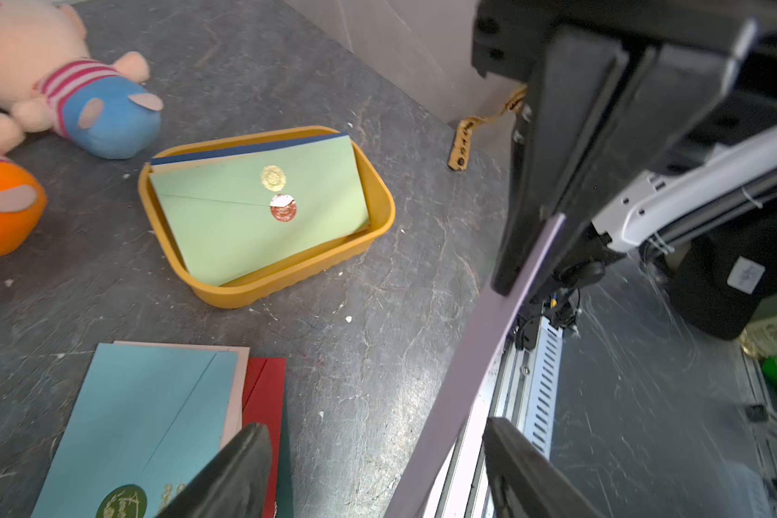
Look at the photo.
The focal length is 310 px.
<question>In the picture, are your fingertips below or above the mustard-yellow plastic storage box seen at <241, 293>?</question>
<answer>Below.</answer>
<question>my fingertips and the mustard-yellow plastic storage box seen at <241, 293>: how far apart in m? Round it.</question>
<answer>0.22 m.</answer>
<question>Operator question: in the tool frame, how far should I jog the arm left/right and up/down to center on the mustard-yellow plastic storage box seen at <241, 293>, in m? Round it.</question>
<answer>0.12 m to the left / 0.06 m down.</answer>
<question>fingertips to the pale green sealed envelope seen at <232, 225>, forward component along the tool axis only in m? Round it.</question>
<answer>0.24 m.</answer>
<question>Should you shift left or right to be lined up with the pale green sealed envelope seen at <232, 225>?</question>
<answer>Left.</answer>
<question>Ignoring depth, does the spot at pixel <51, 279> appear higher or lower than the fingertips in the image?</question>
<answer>Higher.</answer>
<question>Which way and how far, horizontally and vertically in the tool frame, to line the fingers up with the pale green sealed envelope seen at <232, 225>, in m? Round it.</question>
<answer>0.15 m to the left / 0.02 m down.</answer>
